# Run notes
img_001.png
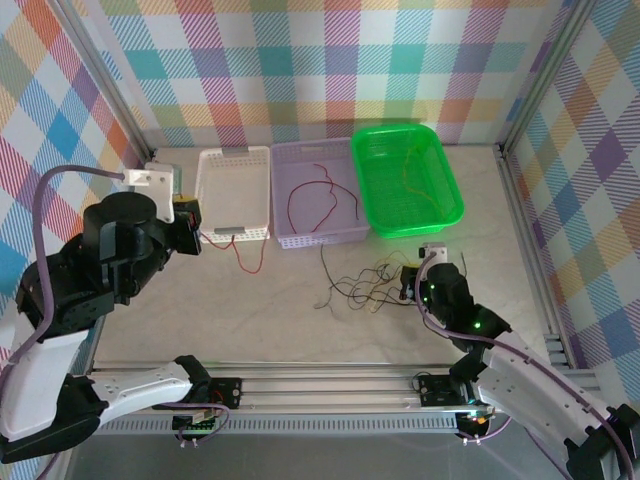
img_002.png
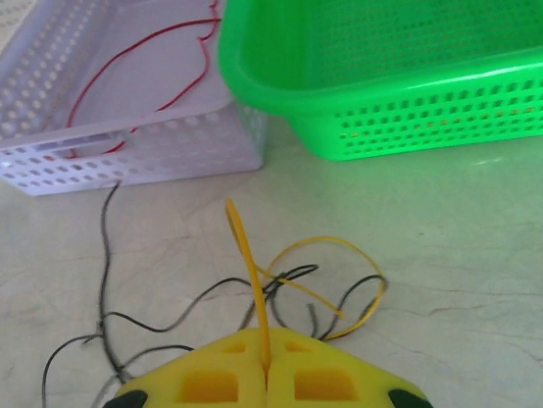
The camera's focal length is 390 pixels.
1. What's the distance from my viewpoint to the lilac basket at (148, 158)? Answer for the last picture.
Approx. 0.288 m
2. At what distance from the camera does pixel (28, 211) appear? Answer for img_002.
Approx. 0.354 m
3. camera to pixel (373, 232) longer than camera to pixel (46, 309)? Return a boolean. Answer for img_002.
False
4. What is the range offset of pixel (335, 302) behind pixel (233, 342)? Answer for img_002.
Approx. 0.149 m
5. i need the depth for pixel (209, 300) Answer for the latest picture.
Approx. 0.255 m
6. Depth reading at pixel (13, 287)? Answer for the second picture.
Approx. 0.308 m
